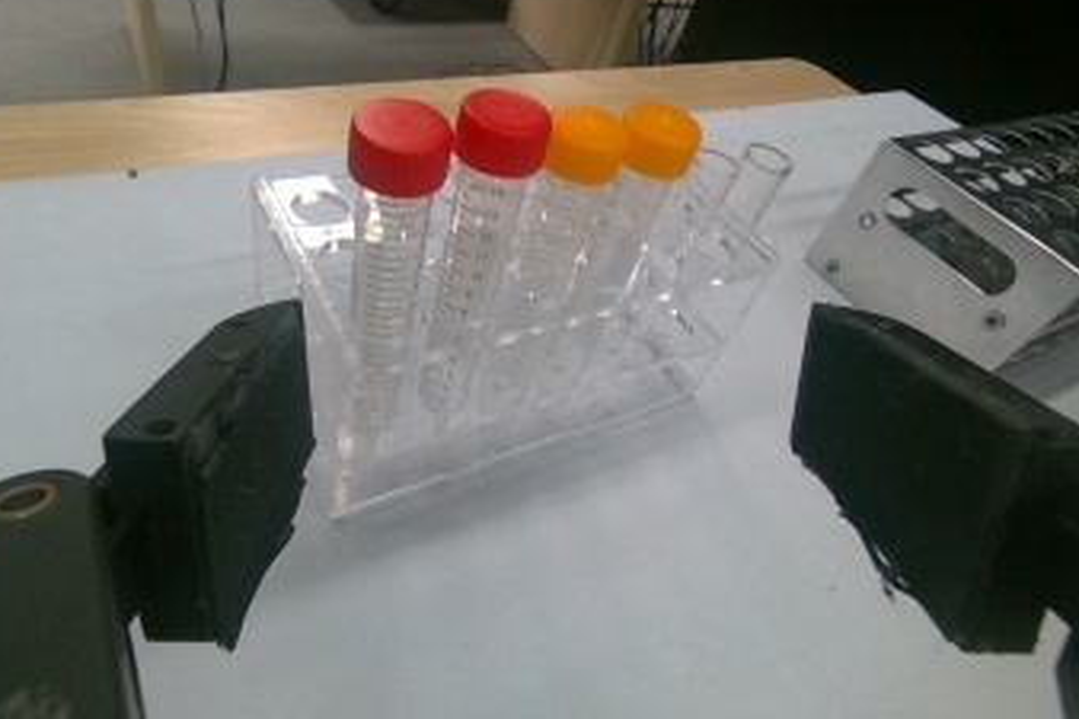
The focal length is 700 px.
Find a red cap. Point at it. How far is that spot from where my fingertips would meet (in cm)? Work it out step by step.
Where the fingertips would meet: pixel (542, 347), depth ≈ 11.2 cm
Red cap: pixel (400, 129), depth ≈ 13.7 cm
Forward = object depth - fingertip depth = 13.7 - 11.2 = 2.5 cm
Right of the fingertips ≈ -2.6 cm
Down from the fingertips ≈ -4.3 cm
Straight-line distance = √(forward² + right² + down²) = √(2.5² + (-2.6)² + (-4.3)²) = 5.6 cm
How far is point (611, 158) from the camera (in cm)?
16.3
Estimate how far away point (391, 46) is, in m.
2.051
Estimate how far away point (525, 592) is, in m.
0.210
